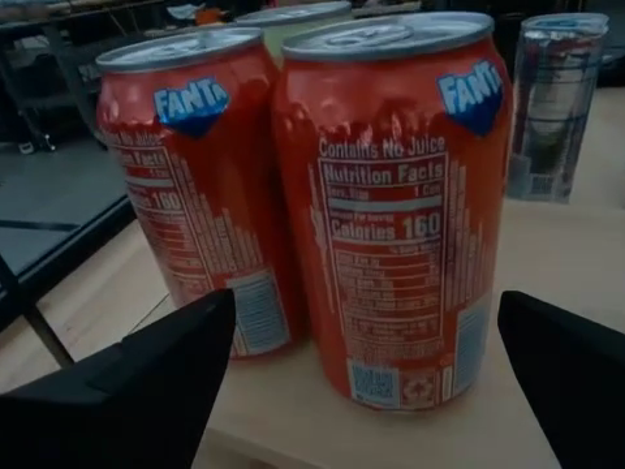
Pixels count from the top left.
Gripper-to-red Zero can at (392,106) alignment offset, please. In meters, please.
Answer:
0.00 to the right / 0.05 up
